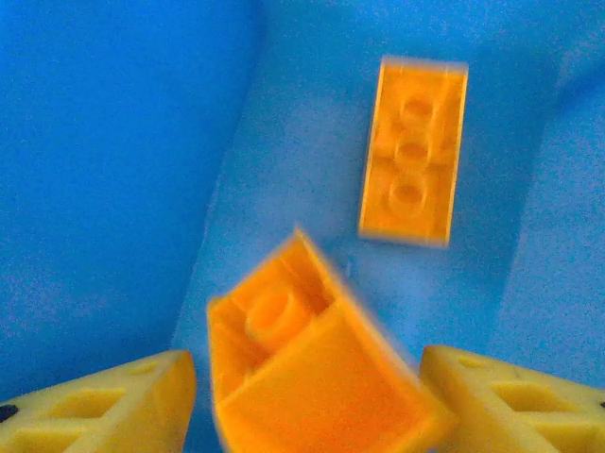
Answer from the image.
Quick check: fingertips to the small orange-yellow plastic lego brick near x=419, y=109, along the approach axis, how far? 7.0 cm
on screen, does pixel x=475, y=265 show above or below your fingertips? Above
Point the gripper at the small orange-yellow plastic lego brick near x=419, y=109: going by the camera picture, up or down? Up
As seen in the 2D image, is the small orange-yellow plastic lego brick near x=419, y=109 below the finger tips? No
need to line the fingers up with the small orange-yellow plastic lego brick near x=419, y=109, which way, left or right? Right
